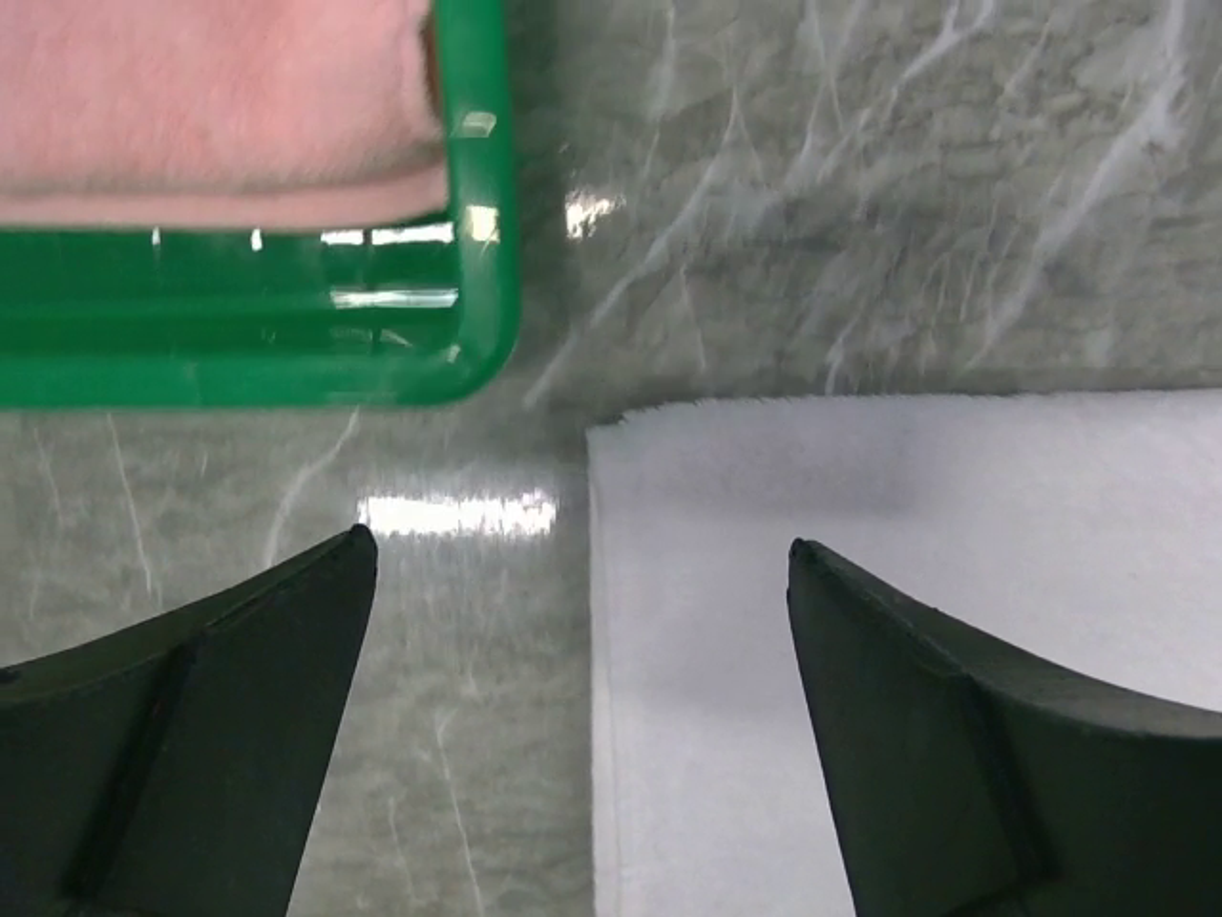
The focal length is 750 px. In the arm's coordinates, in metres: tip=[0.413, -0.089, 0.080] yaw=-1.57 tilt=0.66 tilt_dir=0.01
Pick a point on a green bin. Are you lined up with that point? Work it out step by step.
Green bin: at (249, 363)
Where the gripper would land if lowered straight down: (591, 473)
Error right in the picture ≈ -0.065 m
Error up in the picture ≈ 0.036 m
Picture right, in the arm's axes = (cos(yaw), sin(yaw)) = (cos(-1.57), sin(-1.57)) = (0.001, -1.000)
Picture up, in the arm's axes = (-sin(yaw), cos(yaw)) = (1.000, 0.001)
Move = error right × picture right + error up × picture up = -0.065 × (0.001, -1.000) + 0.036 × (1.000, 0.001) = (0.036, 0.065) m
Target = tip + move = (0.413, -0.089) + (0.036, 0.065) = (0.449, -0.024) m
Distance to move = √(0.036² + 0.065²) = 0.074 m
Lined up (within 0.02 m)? 0.074 ≥ 0.02, so no
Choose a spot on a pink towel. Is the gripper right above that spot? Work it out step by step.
Pink towel: at (210, 96)
Where the gripper would land if lowered straight down: (591, 473)
Error right in the picture ≈ -0.082 m
Error up in the picture ≈ 0.092 m
Picture right, in the arm's axes = (cos(yaw), sin(yaw)) = (cos(-1.57), sin(-1.57)) = (0.001, -1.000)
Picture up, in the arm's axes = (-sin(yaw), cos(yaw)) = (1.000, 0.001)
Move = error right × picture right + error up × picture up = -0.082 × (0.001, -1.000) + 0.092 × (1.000, 0.001) = (0.092, 0.082) m
Target = tip + move = (0.413, -0.089) + (0.092, 0.082) = (0.505, -0.007) m
Distance to move = √(0.092² + 0.082²) = 0.123 m
Lined up (within 0.02 m)? 0.123 ≥ 0.02, so no
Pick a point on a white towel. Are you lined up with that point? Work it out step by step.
White towel: at (917, 574)
Where the gripper would land if lowered straight down: (591, 473)
Error right in the picture ≈ 0.095 m
Error up in the picture ≈ -0.029 m
Picture right, in the arm's axes = (cos(yaw), sin(yaw)) = (cos(-1.57), sin(-1.57)) = (0.001, -1.000)
Picture up, in the arm's axes = (-sin(yaw), cos(yaw)) = (1.000, 0.001)
Move = error right × picture right + error up × picture up = 0.095 × (0.001, -1.000) + (-0.029) × (1.000, 0.001) = (-0.029, -0.095) m
Target = tip + move = (0.413, -0.089) + (-0.029, -0.095) = (0.384, -0.184) m
Distance to move = √((-0.029)² + (-0.095)²) = 0.099 m
Lined up (within 0.02 m)? 0.099 ≥ 0.02, so no
